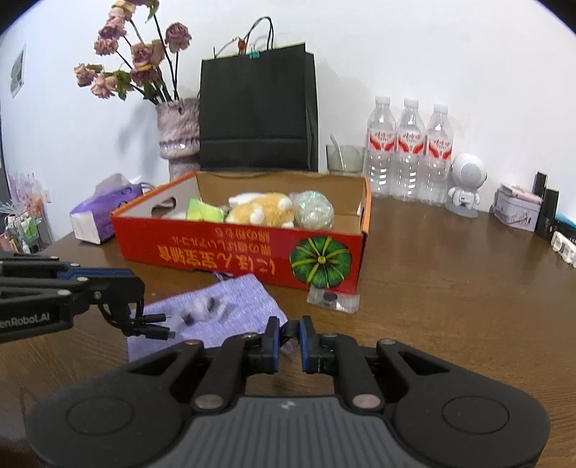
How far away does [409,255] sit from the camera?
33.6 cm

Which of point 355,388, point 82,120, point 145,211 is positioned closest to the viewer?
point 355,388

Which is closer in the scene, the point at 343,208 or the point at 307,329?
the point at 307,329

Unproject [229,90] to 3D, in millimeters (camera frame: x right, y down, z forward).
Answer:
(-127, -357, 477)

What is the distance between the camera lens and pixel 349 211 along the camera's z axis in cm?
44.6

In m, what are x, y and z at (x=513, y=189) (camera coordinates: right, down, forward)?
(0.493, -0.152, 0.418)

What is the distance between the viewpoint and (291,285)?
0.275 m

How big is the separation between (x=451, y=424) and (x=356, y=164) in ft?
1.844

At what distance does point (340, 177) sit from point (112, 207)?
0.402 m

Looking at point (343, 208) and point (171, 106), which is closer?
point (343, 208)

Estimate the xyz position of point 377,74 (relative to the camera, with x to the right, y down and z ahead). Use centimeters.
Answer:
(19.2, -40.3, 45.9)

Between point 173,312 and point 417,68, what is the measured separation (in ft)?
2.074

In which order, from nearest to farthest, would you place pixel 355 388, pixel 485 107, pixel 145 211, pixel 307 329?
pixel 355 388 < pixel 307 329 < pixel 145 211 < pixel 485 107

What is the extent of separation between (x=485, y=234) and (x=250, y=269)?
424 millimetres

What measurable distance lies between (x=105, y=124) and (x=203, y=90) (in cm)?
57.8

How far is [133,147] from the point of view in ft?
2.455

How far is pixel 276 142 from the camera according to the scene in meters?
0.498

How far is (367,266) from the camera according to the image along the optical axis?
12.37 inches

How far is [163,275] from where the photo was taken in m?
0.304

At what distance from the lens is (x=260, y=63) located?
437 millimetres

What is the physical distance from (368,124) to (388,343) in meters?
0.537

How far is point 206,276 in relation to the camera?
0.984ft

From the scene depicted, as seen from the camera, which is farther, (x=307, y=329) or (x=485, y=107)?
(x=485, y=107)
